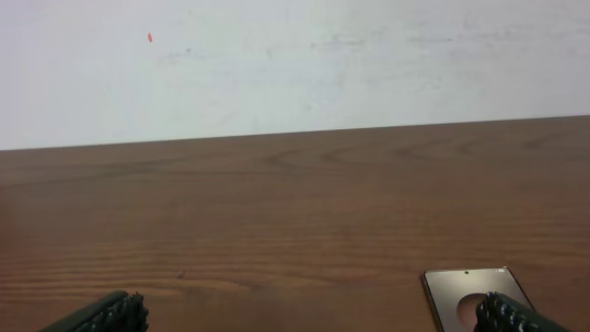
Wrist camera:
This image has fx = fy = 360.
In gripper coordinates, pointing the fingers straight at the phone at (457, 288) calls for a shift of 12 cm right and 14 cm down.
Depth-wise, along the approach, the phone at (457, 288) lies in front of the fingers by 16 cm.
